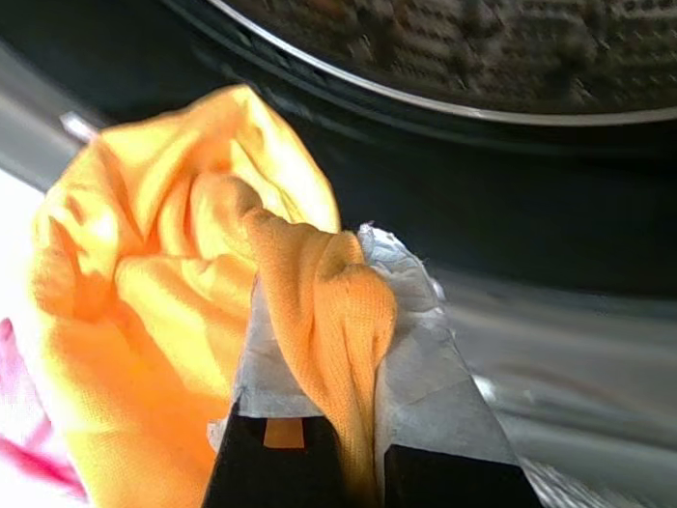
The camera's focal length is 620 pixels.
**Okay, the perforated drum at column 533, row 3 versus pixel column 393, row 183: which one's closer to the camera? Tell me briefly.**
Pixel column 393, row 183.

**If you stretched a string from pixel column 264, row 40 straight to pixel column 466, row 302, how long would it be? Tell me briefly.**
Roughly 201 mm in a straight line.

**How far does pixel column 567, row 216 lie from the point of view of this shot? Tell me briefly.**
Close to 325 mm.

